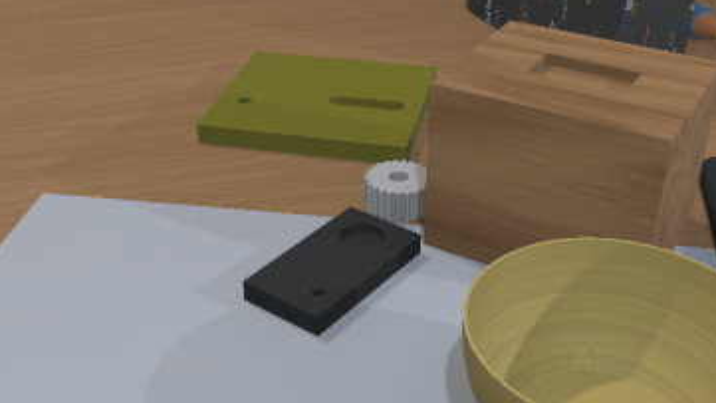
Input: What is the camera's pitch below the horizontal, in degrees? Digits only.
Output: 32
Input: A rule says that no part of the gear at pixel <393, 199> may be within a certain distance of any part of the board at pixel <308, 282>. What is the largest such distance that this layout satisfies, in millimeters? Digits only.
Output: 11
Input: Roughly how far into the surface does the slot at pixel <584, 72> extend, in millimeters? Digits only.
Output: 5
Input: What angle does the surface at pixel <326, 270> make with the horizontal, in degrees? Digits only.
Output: 0
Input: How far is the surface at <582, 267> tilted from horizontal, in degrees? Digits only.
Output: 83
